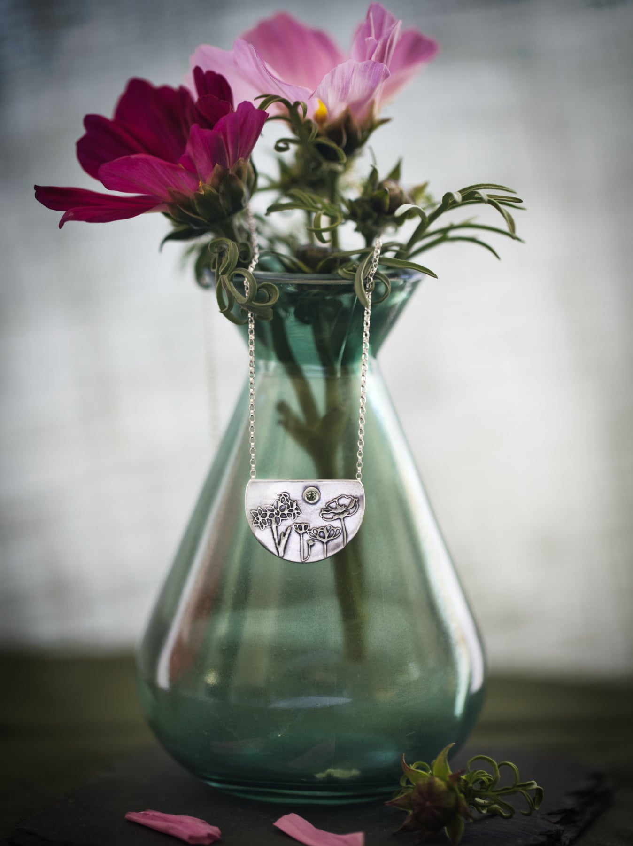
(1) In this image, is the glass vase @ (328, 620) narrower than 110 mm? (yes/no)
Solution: yes
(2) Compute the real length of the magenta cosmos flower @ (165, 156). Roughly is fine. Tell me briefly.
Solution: Somewhere around 60 mm.
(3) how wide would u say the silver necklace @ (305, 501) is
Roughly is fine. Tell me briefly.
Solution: roughly 27 mm
